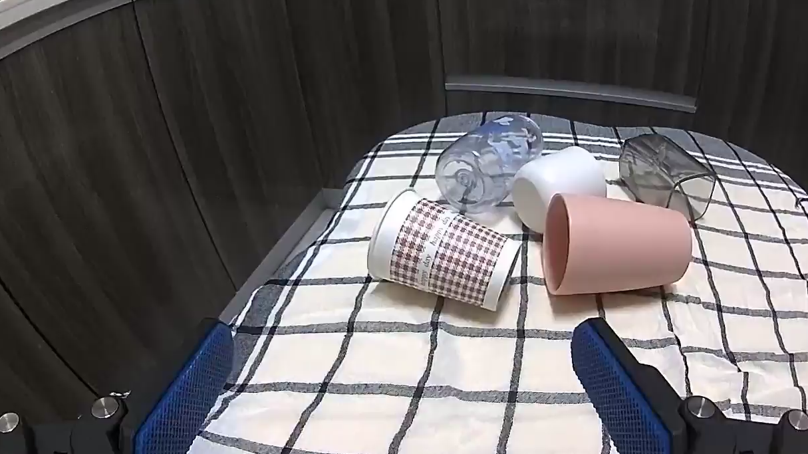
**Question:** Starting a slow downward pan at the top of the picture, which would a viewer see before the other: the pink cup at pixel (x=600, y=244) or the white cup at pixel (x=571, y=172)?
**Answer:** the white cup

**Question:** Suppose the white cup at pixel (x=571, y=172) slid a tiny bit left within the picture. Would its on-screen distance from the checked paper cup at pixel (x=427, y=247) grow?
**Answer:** no

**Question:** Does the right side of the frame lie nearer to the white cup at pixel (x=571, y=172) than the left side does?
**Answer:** yes

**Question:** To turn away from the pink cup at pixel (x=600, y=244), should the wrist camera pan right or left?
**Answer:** left

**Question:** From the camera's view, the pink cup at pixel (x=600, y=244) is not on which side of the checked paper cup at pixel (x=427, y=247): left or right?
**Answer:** left

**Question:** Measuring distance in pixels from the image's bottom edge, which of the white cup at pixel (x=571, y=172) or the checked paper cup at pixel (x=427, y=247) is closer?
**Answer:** the checked paper cup

